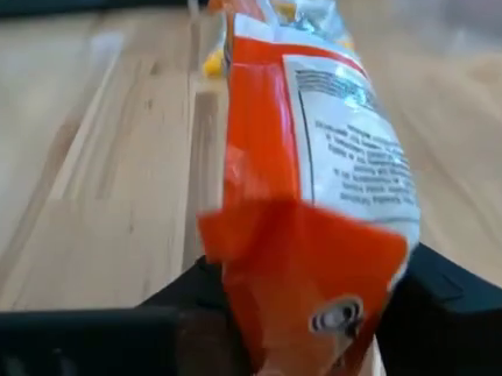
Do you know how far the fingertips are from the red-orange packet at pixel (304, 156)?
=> ~0.049 meters
